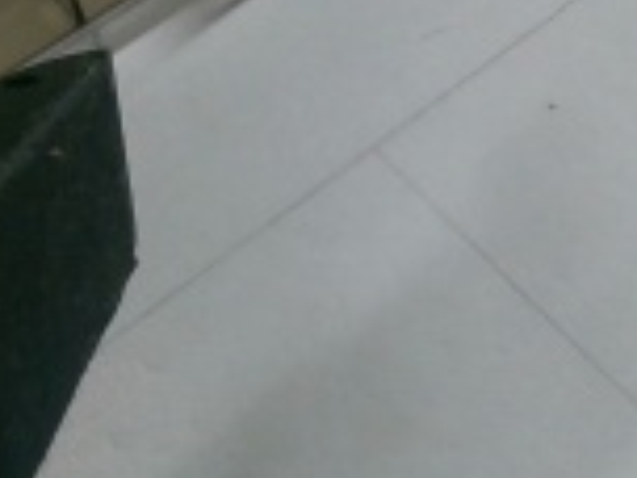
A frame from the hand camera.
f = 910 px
So is pixel (220, 329) further from the camera than 10 cm, would you say? Reply YES or NO.
=> YES
Answer this for the image: pixel (278, 18) closer to the camera than pixel (530, 345)? Reply YES or NO.
=> NO
Report the depth value at pixel (295, 85). Tell me briefly.
=> Maybe 17.3 cm.
Pixel (513, 102) and pixel (111, 387): which of them is farther from the lens? Answer in a sentence.
=> Pixel (513, 102) is the more distant one.
What distance is pixel (492, 90) from the camera at? Tell me briefly.
=> 17.1 cm from the camera.
